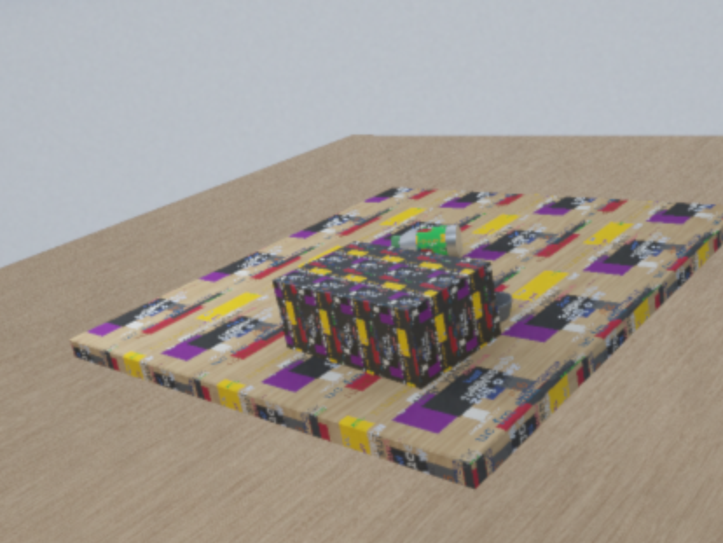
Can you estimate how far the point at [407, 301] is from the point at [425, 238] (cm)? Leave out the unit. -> 36.1
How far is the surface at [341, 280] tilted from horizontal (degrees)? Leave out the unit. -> 0
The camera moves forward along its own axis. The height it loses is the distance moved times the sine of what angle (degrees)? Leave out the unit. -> 20
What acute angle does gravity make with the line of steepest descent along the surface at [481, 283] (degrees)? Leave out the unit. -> 0
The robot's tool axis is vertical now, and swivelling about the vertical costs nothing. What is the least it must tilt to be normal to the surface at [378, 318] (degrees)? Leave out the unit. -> 90
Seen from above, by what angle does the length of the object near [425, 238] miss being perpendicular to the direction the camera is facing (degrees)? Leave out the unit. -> 16
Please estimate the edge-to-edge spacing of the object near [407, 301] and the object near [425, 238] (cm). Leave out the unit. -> 13.9
